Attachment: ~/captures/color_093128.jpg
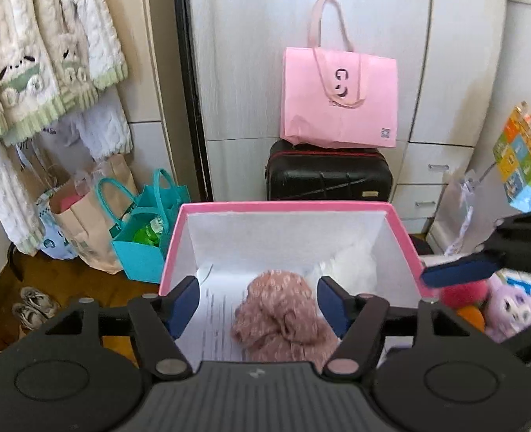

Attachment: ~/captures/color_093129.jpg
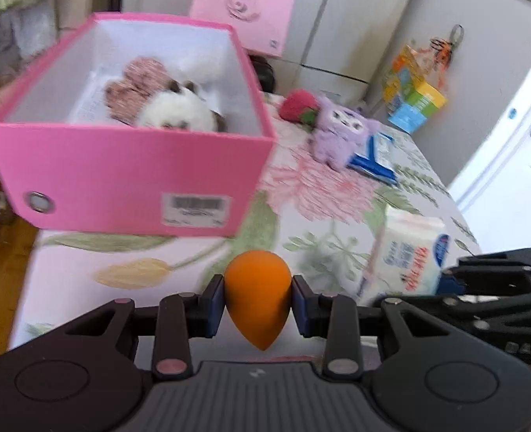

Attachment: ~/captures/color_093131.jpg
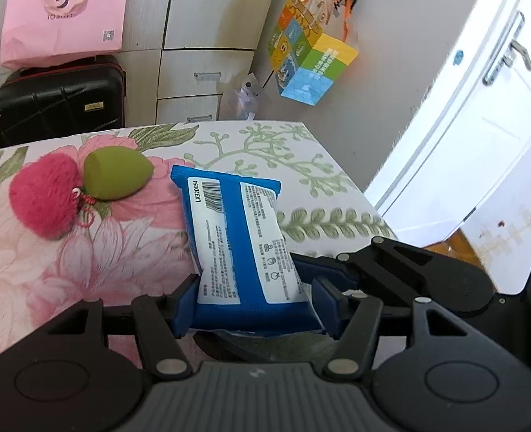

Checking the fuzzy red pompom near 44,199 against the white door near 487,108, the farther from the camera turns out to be the white door.
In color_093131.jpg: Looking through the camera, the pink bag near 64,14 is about 416 millimeters away.
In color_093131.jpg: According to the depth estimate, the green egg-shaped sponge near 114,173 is 188 millimeters from the camera.
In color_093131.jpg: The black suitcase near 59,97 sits 491 millimeters from the camera.
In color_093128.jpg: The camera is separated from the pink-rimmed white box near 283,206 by 267 millimeters.
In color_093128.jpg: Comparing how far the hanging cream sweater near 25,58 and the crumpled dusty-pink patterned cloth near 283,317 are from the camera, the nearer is the crumpled dusty-pink patterned cloth.
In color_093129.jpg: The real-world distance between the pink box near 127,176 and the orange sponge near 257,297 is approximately 114 millimeters.
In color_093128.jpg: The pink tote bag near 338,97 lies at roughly 699 millimeters from the camera.
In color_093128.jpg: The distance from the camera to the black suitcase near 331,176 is 742 millimeters.
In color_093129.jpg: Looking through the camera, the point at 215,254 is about 239 millimeters away.
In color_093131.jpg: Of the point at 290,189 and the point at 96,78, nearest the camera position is the point at 290,189.
